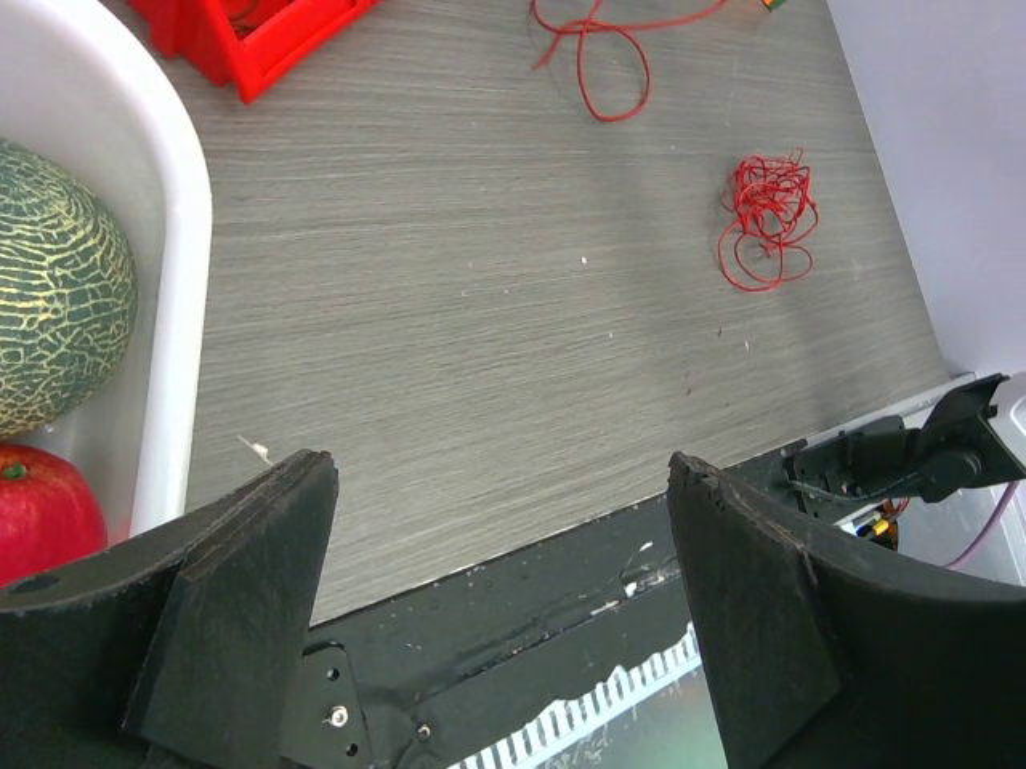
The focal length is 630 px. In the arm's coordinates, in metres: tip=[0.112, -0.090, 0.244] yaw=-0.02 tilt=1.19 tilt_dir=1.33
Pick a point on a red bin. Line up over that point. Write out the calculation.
Red bin: at (263, 32)
Where the gripper would land: (295, 515)
Offset right in the image ≈ -0.050 m
Offset up in the image ≈ 0.259 m
Image right, in the arm's axes = (cos(yaw), sin(yaw)) = (cos(-0.02), sin(-0.02)) = (1.000, -0.020)
Image up, in the arm's axes = (-sin(yaw), cos(yaw)) = (0.020, 1.000)
Move = offset right × image right + offset up × image up = -0.050 × (1.000, -0.020) + 0.259 × (0.020, 1.000) = (-0.045, 0.260) m
Target = tip + move = (0.112, -0.090) + (-0.045, 0.260) = (0.067, 0.170) m
Length of the move = √((-0.045)² + 0.260²) = 0.264 m
Lined up before moving (within 0.02 m)? 0.264 ≥ 0.02, so no
